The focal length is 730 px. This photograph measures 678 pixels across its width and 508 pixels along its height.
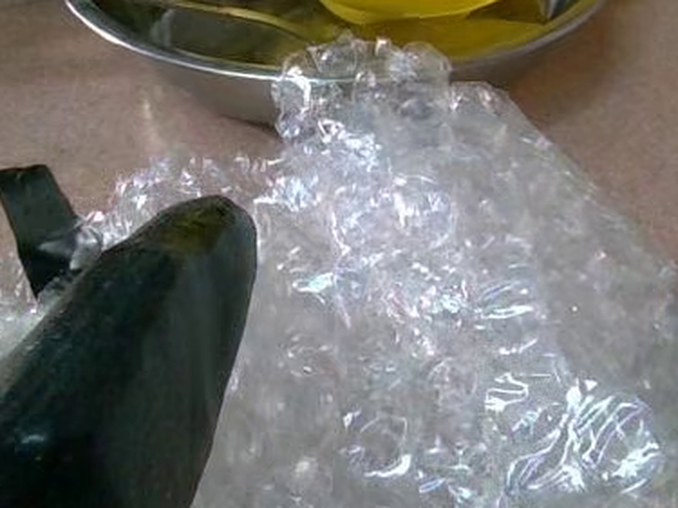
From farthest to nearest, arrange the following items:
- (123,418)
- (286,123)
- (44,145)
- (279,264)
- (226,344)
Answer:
(44,145), (286,123), (279,264), (226,344), (123,418)

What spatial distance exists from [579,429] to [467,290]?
0.025 metres

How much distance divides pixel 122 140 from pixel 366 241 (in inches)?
4.51

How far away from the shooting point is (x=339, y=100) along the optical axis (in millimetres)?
131

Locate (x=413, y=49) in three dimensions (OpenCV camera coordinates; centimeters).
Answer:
(1.4, -4.0, 13.8)

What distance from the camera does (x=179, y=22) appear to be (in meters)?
0.221

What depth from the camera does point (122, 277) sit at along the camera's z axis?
7.3 centimetres

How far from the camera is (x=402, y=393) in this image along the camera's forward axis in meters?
0.096

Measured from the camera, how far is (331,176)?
122 mm

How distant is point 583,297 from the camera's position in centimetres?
9.6

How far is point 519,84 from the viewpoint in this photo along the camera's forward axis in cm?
21.3

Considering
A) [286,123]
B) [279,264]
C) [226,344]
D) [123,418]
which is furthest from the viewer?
[286,123]

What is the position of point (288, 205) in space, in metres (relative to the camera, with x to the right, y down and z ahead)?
(-0.009, -0.008, 0.124)

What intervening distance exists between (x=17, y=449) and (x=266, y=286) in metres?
0.058

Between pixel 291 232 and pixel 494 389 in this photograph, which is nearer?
pixel 494 389

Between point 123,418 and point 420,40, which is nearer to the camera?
point 123,418

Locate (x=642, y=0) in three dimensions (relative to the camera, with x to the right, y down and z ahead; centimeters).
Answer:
(11.1, -9.3, 24.8)

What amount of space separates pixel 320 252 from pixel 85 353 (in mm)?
53

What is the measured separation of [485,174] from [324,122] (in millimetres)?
34

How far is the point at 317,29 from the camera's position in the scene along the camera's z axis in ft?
0.726

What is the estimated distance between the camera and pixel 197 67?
16.5 cm

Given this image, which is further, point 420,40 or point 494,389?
point 420,40

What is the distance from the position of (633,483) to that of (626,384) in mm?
12
